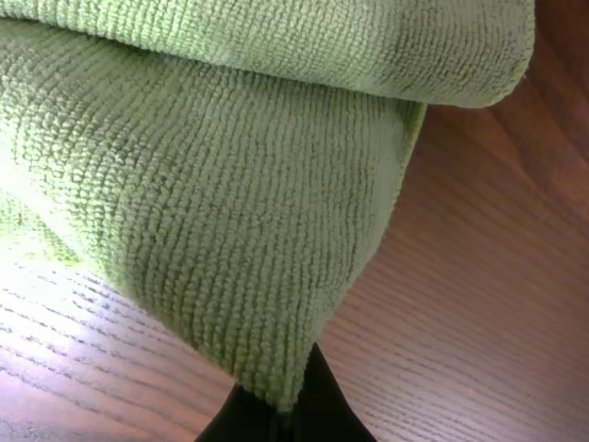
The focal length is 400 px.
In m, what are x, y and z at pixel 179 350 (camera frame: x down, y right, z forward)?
(0.052, -0.046, 0.159)

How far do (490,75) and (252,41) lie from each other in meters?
0.059

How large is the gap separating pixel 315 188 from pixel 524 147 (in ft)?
0.365

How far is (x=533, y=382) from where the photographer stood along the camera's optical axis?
20.7 centimetres

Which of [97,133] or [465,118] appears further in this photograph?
[465,118]

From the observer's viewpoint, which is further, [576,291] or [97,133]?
[576,291]

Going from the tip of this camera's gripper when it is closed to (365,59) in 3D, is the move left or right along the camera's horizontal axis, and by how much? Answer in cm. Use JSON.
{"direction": "right", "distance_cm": 2.0}

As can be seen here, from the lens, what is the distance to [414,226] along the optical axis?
6.32 inches

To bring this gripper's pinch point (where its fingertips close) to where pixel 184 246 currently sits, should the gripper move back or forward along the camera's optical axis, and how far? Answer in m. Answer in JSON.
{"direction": "back", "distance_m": 0.021}

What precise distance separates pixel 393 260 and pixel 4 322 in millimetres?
150

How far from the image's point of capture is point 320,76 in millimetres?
95

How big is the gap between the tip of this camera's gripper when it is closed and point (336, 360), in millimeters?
89

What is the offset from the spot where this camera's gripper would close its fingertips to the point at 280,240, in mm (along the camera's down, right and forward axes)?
(-31, 1, -15)

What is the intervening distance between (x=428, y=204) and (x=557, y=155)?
57 mm

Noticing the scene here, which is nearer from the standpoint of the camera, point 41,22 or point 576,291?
point 41,22

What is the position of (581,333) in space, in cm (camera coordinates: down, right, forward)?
(5.6, 14.2, 20.1)

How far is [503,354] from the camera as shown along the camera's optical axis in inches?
7.70

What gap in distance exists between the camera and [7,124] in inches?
2.98

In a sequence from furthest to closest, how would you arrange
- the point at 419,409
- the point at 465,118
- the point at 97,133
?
the point at 419,409 > the point at 465,118 > the point at 97,133

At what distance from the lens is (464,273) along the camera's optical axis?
6.83 inches

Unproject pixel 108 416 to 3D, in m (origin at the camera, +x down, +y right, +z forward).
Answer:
(0.082, -0.078, 0.164)

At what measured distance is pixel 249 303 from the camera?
0.072 meters

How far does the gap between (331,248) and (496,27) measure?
0.066 meters

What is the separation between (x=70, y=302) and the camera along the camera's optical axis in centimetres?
14.3

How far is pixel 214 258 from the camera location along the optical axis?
0.243 feet

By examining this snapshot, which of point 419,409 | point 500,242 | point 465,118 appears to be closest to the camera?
point 465,118

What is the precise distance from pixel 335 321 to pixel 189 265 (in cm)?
10.8
